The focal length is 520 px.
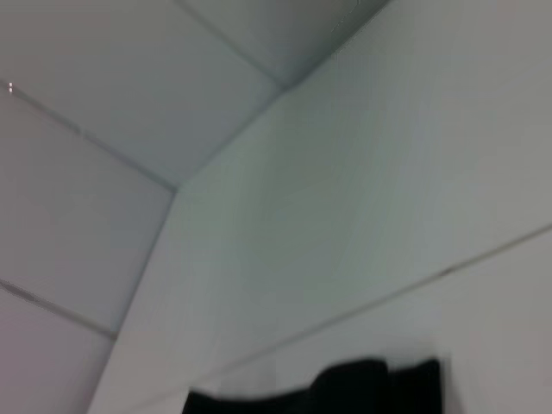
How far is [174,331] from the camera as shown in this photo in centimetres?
77.3

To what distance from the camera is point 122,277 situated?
1032mm

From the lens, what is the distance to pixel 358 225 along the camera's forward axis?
543 millimetres

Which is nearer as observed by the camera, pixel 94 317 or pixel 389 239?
pixel 389 239

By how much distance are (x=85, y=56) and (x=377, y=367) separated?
82.3 cm

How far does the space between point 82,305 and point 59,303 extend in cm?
4.0

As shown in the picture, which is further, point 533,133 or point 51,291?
point 51,291

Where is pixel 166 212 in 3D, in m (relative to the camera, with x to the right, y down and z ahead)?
(-0.257, 0.008, 1.166)

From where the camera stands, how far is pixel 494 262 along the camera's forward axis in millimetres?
376

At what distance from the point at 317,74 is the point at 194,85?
0.807 feet

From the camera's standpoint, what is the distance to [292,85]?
0.977 meters

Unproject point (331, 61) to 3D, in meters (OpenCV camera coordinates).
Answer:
(0.085, -0.248, 0.882)

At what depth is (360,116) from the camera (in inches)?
26.80

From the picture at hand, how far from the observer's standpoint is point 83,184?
105.8cm

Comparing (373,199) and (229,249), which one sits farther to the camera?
(229,249)

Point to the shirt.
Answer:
(345,391)

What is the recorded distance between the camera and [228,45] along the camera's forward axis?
0.928 metres

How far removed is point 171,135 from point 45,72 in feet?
0.847
